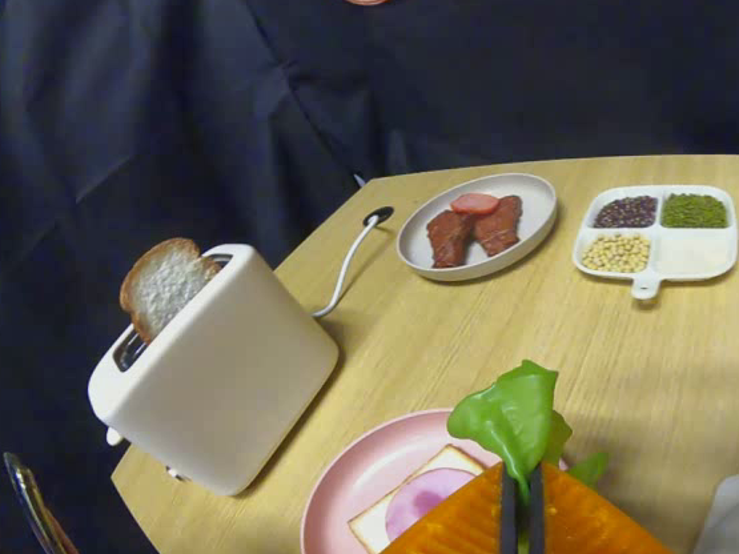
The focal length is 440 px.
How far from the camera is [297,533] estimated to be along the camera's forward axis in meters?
0.308

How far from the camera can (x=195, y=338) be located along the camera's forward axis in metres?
0.335

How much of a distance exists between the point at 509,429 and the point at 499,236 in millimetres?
374

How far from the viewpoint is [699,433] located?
0.207m

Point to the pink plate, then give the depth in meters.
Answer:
[353, 485], 0.303 meters

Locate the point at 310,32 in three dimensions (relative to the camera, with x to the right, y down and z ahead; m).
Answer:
(-0.208, -0.688, 0.945)

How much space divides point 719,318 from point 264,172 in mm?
1114

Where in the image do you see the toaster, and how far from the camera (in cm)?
[227,378], 35.5 cm

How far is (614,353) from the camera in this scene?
0.298m

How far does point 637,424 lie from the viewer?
24.1 centimetres

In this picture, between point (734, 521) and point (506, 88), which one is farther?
point (506, 88)

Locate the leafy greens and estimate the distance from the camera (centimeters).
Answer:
[513,421], 13.7 centimeters

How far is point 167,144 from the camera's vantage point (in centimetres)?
102.0

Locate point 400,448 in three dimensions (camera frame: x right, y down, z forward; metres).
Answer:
(0.016, 0.148, 0.312)

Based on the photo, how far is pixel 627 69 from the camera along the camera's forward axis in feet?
1.643

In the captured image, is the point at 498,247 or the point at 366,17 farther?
the point at 366,17

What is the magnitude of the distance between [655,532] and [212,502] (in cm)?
41.0

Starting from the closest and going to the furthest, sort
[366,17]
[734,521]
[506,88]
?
[734,521], [506,88], [366,17]

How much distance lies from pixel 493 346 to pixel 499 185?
11.98 inches

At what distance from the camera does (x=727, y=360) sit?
0.232 metres
